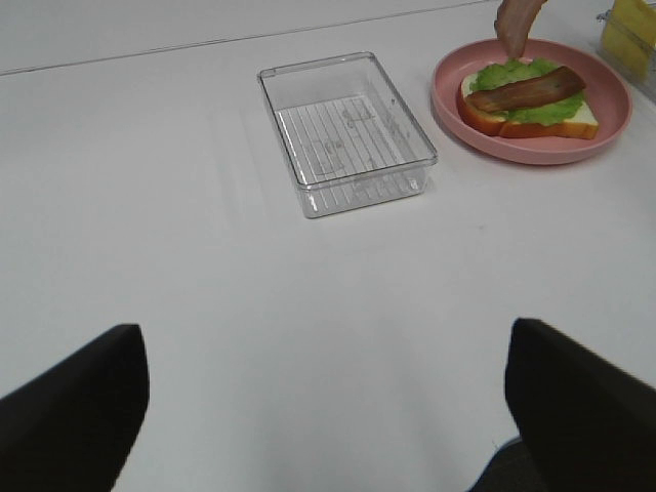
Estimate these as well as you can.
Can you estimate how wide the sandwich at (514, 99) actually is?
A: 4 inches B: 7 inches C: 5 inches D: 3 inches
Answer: C
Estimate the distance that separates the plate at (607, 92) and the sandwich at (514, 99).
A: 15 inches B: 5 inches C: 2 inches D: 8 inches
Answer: B
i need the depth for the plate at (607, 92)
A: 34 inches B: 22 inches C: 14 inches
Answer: B
